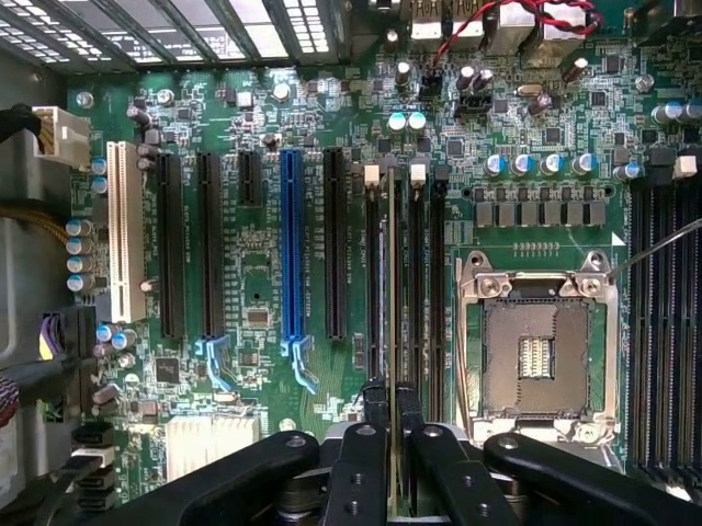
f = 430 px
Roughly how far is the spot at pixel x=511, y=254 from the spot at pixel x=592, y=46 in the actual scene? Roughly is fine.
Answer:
~10 cm
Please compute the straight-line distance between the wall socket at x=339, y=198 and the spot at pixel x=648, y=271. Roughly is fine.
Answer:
wall socket not visible
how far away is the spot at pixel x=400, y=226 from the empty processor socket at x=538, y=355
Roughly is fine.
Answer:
~9 cm
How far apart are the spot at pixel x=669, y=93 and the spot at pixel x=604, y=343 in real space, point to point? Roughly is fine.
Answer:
~12 cm
